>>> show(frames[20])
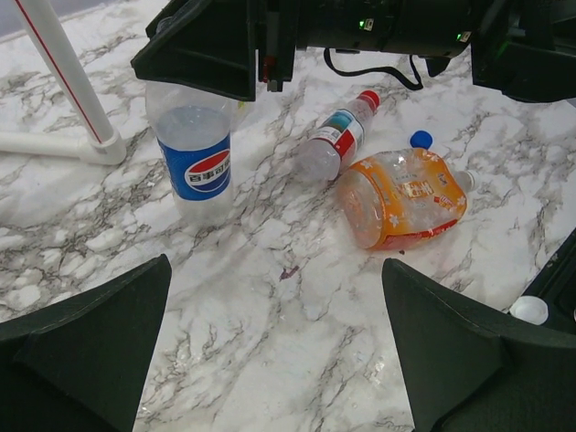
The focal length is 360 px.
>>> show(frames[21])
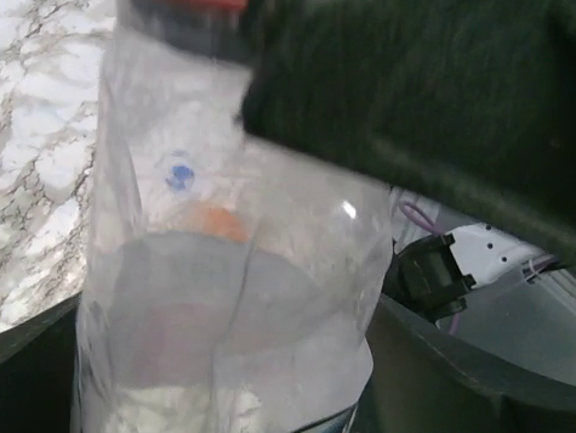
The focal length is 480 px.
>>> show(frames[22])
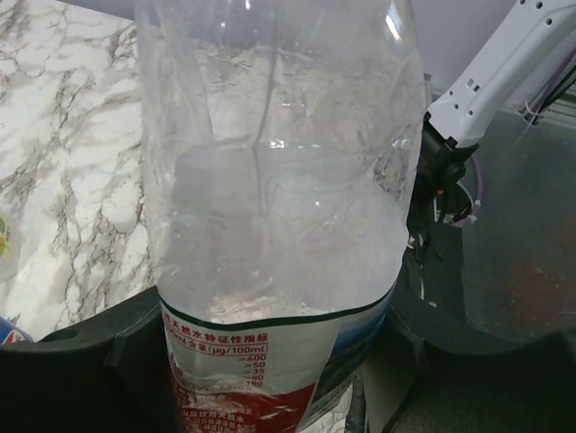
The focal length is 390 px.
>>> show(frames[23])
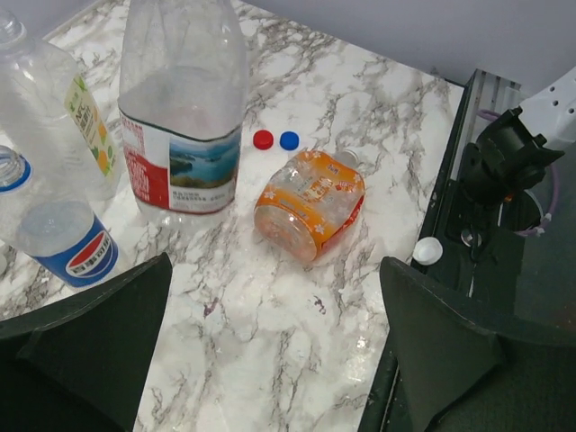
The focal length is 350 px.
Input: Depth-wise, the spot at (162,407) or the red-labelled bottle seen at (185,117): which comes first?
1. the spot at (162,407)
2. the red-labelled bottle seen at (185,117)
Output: 2
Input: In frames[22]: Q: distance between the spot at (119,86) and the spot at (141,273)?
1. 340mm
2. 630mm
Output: 1
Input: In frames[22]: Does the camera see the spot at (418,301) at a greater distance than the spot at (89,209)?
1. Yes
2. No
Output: 2
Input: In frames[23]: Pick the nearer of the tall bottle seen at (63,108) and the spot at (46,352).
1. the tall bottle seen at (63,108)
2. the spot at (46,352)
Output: 2
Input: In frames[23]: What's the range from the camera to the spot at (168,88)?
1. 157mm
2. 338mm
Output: 1
